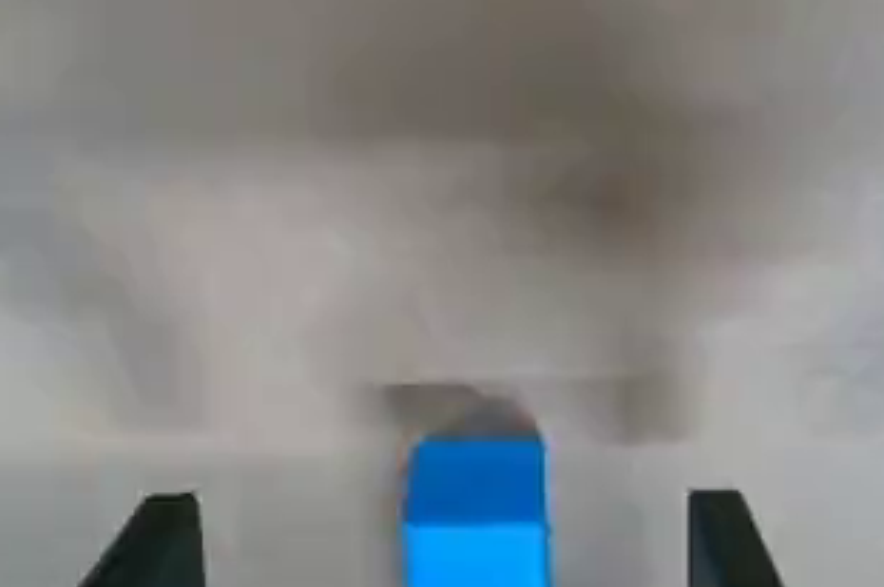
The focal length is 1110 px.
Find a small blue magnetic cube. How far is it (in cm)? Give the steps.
Pixel: (471, 582)
Endpoints: (403, 537), (546, 537)
Size in pixels = 546 - 403 = 143 px
Actual size: about 1.9 cm
Depth = focal length * actual size / size in pixels = 1110 * 1.9 / 143 = 14.7 cm
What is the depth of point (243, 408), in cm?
16.6
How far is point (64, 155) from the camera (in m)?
0.154
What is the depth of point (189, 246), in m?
0.158
